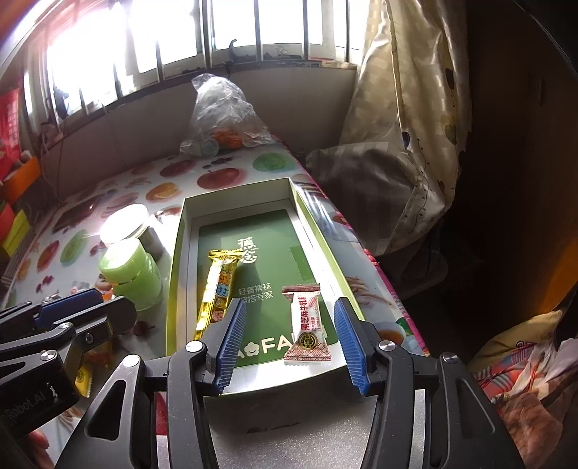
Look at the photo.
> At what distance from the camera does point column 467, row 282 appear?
57.4 cm
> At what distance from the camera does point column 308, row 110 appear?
58.3 cm
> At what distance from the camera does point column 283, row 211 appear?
29.5 cm
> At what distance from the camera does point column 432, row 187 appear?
44.3 cm
